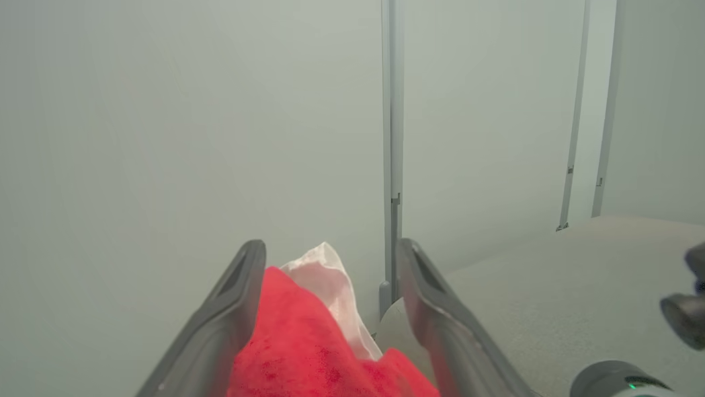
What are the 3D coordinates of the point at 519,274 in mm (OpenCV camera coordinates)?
(360, 163, 707)

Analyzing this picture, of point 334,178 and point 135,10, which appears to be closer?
point 135,10

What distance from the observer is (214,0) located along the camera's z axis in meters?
0.61

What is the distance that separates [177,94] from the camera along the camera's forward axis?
599 mm

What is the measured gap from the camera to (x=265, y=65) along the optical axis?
2.252 ft

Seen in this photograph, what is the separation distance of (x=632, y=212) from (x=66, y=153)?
1.77 metres

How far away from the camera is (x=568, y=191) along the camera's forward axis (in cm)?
156.3

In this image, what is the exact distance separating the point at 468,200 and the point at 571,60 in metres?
0.77

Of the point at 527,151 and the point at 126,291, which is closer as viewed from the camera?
the point at 126,291

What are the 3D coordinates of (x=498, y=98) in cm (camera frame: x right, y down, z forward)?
(49.2, -33.6, 115.1)

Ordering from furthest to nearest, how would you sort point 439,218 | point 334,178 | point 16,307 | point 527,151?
point 527,151 > point 439,218 > point 334,178 > point 16,307

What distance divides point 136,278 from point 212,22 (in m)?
0.50

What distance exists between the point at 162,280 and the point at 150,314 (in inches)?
2.91

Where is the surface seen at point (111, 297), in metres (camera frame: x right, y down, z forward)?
(-0.450, 0.183, 0.572)

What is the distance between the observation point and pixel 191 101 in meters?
0.61

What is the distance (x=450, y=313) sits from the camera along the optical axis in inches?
2.90

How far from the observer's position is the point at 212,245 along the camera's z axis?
2.216ft

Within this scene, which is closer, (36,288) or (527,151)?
(36,288)

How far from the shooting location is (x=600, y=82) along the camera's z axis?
4.650 feet

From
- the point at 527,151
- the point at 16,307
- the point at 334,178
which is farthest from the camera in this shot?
the point at 527,151

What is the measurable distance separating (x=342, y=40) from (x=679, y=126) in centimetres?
122.4

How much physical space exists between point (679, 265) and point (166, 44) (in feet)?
3.75

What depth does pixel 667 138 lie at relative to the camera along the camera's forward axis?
1191 mm
